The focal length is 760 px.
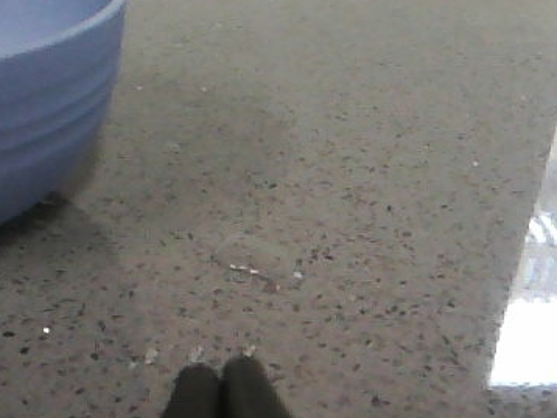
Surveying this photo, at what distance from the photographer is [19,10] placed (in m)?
0.282

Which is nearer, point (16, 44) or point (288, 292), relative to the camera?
point (288, 292)

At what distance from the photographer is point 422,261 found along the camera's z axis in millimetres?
245

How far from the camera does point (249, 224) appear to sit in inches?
10.16

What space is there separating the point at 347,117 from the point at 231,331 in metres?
0.154

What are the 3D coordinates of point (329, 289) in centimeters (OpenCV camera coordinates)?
(1.5, 2.4, 22.9)

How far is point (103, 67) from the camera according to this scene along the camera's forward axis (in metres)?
0.219

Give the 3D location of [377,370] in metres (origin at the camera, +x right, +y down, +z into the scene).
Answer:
(0.026, 0.042, 0.201)

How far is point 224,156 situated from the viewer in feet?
0.983

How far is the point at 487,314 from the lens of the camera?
223 mm

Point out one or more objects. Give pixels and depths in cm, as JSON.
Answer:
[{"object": "speckled grey counter", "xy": [341, 212], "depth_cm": 26.8}]

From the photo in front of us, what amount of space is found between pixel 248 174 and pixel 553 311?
0.384ft

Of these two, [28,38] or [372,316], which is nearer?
[372,316]

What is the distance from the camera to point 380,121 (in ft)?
1.095

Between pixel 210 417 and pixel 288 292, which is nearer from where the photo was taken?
pixel 210 417

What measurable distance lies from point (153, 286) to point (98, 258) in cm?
2.3

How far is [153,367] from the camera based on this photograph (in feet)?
0.643

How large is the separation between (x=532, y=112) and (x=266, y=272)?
17.5cm
